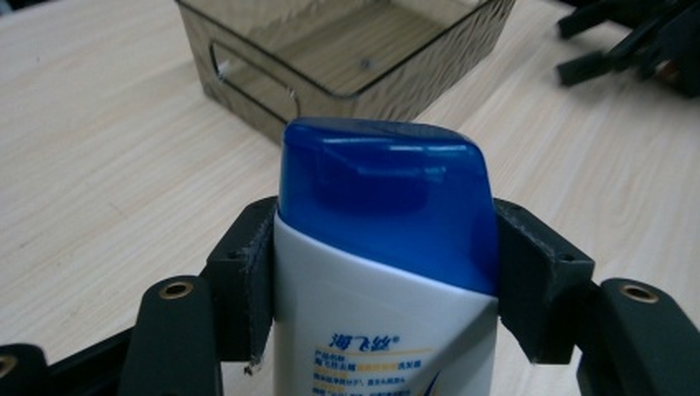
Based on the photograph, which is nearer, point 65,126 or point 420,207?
point 420,207

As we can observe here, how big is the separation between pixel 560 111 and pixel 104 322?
38.2 cm

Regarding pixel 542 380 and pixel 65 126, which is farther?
pixel 65 126

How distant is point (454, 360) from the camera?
0.081m

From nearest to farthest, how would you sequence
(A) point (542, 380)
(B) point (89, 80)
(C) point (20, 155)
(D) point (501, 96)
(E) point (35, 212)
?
1. (A) point (542, 380)
2. (E) point (35, 212)
3. (C) point (20, 155)
4. (B) point (89, 80)
5. (D) point (501, 96)

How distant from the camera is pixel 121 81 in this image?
0.963 ft

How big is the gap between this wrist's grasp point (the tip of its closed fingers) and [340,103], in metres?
0.097

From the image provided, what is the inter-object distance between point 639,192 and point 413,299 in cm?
29.5

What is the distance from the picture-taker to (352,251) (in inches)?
2.91

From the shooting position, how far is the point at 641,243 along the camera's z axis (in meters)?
0.248

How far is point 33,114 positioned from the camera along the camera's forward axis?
0.865 feet

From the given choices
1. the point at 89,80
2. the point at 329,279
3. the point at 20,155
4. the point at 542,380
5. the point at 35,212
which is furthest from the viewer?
the point at 89,80

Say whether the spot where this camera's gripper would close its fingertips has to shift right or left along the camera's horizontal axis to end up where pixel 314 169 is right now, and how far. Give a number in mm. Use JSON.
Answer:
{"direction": "left", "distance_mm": 17}

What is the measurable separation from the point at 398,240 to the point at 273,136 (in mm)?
206

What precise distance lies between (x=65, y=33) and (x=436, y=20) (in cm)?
36.4

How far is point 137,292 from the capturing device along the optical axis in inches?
7.69

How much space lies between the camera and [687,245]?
251 mm

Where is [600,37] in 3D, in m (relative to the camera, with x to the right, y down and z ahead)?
(0.296, -0.191, 0.421)

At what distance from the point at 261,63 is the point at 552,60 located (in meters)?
0.326

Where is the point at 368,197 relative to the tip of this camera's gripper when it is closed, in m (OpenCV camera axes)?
(-0.006, -0.008, -0.039)

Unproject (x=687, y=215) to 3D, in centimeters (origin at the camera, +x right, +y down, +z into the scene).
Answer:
(25.4, 1.3, 26.8)

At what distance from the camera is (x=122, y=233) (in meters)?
0.215

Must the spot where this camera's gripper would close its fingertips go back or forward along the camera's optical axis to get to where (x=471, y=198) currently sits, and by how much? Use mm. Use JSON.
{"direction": "back", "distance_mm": 36}

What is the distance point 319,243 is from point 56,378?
0.158ft

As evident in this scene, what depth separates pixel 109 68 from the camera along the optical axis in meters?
0.302

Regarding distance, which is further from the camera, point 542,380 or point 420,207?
point 542,380

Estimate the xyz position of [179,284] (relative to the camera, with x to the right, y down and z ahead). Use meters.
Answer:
(-0.032, 0.016, 0.068)
